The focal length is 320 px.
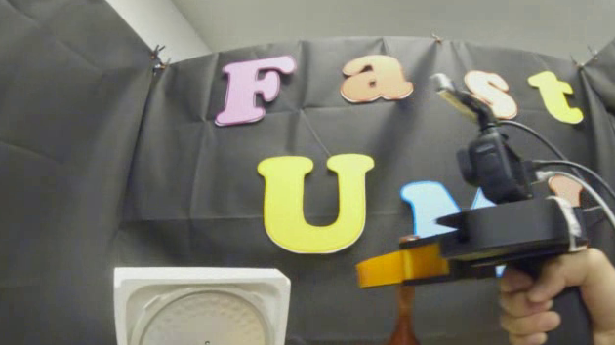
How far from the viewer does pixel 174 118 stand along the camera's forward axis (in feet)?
3.63

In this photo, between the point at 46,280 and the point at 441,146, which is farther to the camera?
the point at 441,146

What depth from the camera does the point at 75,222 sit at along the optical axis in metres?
0.73

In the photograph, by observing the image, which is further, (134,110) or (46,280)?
(134,110)

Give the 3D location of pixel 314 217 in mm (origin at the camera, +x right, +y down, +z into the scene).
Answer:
(21, 150, 905)

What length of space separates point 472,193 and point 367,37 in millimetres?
814

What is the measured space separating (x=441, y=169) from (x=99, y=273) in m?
1.12

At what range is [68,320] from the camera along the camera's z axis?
597 millimetres

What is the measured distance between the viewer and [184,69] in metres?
1.23

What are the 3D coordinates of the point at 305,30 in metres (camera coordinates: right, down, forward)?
(-0.020, -1.402, 2.430)

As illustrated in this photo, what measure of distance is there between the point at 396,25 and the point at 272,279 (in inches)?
98.83

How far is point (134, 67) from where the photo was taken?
1.07 metres

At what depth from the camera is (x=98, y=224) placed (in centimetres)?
81.4

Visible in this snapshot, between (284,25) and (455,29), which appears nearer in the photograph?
(455,29)

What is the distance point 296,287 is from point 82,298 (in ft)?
2.17

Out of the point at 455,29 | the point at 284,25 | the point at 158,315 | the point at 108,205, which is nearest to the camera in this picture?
the point at 158,315

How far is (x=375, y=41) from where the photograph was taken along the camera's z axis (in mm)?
1153

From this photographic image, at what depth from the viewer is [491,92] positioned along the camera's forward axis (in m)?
0.96

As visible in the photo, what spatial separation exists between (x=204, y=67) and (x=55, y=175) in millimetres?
778

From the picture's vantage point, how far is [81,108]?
0.80 meters

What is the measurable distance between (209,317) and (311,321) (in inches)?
20.52

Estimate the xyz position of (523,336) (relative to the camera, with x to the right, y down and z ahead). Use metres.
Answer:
(0.166, 0.128, 0.161)

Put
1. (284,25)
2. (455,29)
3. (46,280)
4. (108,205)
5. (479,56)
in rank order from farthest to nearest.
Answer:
(284,25), (455,29), (479,56), (108,205), (46,280)
